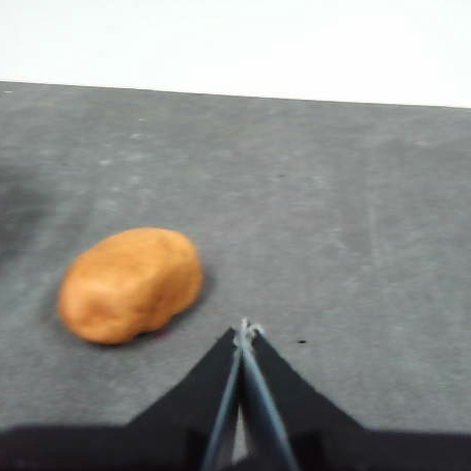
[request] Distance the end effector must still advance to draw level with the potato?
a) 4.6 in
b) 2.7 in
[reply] a
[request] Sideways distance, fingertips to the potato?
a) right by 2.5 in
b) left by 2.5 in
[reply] b
